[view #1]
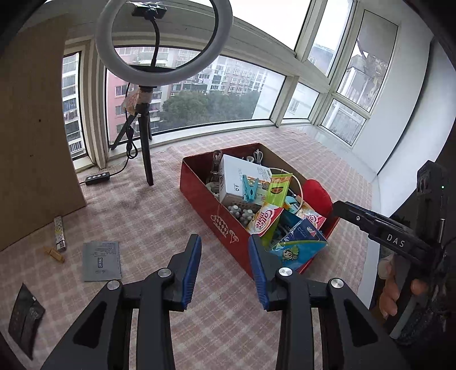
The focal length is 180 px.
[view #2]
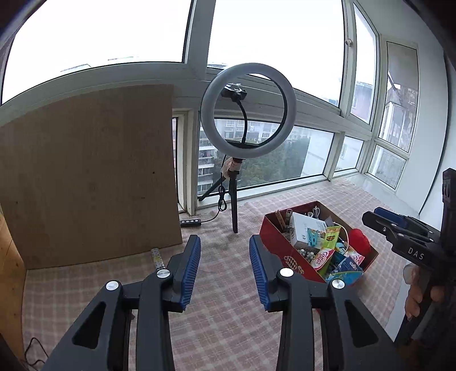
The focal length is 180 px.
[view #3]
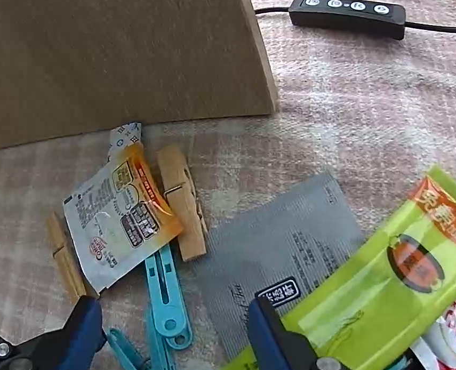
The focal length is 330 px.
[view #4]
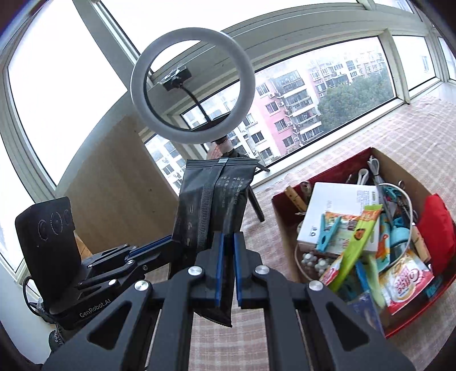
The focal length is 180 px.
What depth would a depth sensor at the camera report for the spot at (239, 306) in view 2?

Estimated at 32.1 centimeters.

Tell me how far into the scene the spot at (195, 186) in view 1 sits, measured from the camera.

Around 32.7 centimeters.

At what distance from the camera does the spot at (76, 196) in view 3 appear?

Maybe 17.1 centimeters.

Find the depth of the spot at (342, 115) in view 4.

I'd say 47.5 centimeters.

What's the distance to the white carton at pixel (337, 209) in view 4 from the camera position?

Close to 22.6 centimeters.

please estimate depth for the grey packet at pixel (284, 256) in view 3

The grey packet at pixel (284, 256) in view 3 sits about 13.5 centimeters away.

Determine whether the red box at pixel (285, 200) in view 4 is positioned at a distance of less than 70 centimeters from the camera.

yes

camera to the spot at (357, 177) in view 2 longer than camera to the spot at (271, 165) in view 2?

yes

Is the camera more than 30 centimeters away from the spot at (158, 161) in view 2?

yes

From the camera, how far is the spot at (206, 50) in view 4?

31.2 centimeters.

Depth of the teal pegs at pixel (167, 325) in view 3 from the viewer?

It's 13.3 centimeters away.

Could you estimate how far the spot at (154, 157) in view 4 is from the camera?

Approximately 52.2 centimeters.

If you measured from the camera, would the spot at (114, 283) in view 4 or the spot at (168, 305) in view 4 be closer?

Closer: the spot at (168, 305) in view 4

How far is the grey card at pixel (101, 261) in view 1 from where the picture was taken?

Roughly 23.0 centimeters from the viewpoint.

